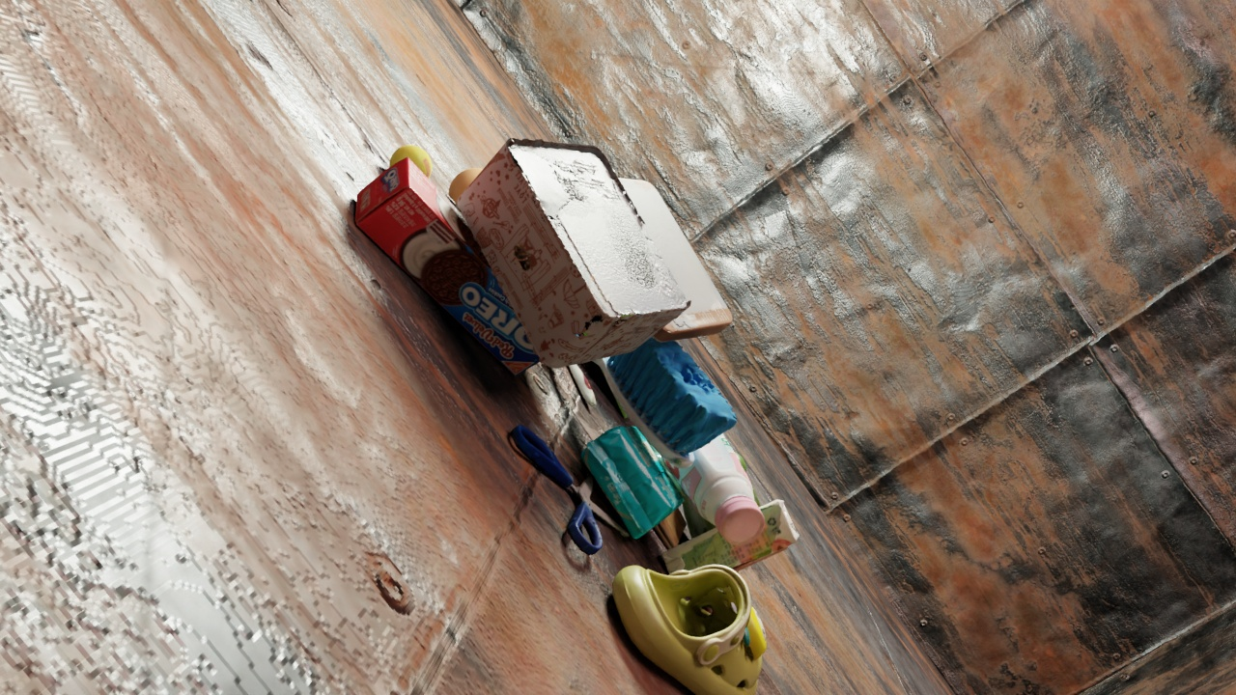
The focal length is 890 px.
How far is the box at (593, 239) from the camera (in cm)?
79.2
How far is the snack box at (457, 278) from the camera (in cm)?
75.2
